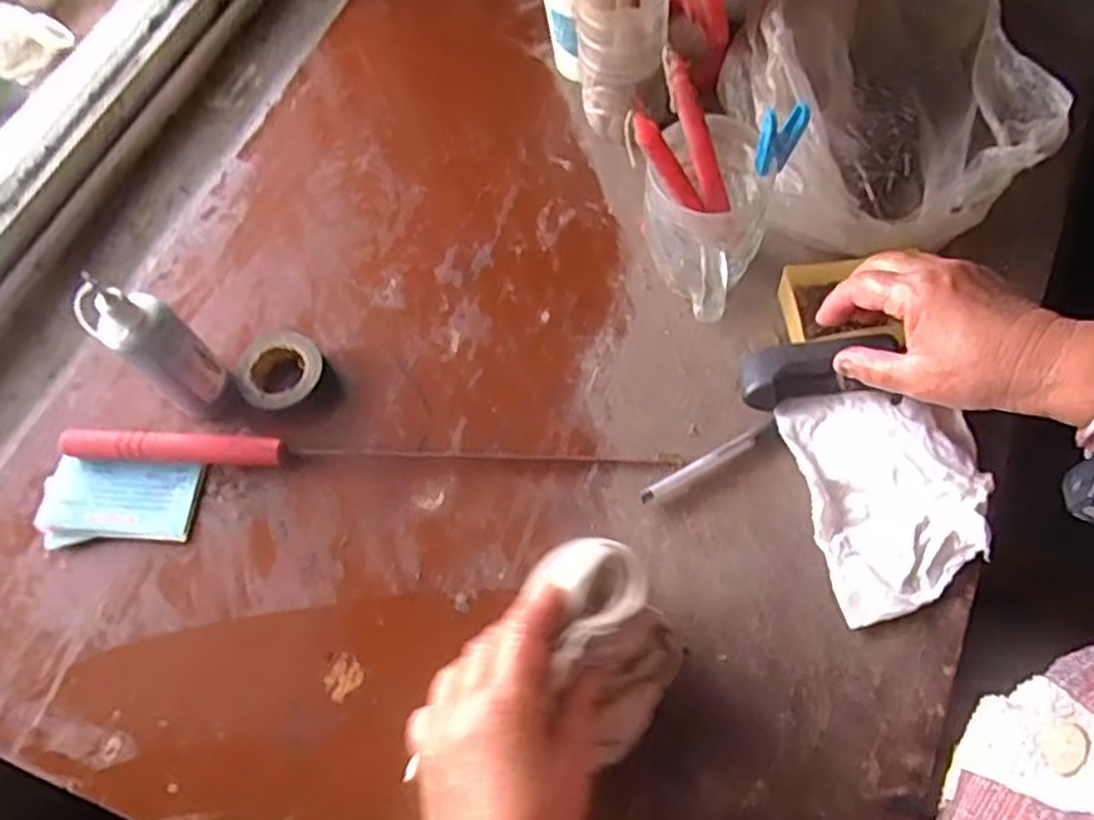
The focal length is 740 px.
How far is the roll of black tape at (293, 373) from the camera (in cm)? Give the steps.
Opposite edges: (239, 395), (331, 361)
Real size: about 6.5 cm
Size in pixels = sqrt((331 - 239)^2 + (395 - 361)^2) = 98 px
Distance from the camera = focal length * real size / size in pixels = 740 * 6.5 / 98 = 49.1 cm
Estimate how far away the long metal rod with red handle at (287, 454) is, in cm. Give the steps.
Opposite edges: (61, 442), (680, 466)
Real size: about 39.3 cm
Size in pixels = sqrt((680 - 61)^2 + (466 - 442)^2) = 619 px
Distance from the camera = focal length * real size / size in pixels = 740 * 39.3 / 619 = 47.0 cm
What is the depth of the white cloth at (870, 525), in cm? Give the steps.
Opposite edges: (857, 391), (927, 608)
Real size: about 14.0 cm
Size in pixels = sqrt((927 - 857)^2 + (608 - 391)^2) = 228 px
Distance from the camera = focal length * real size / size in pixels = 740 * 14.0 / 228 = 45.4 cm
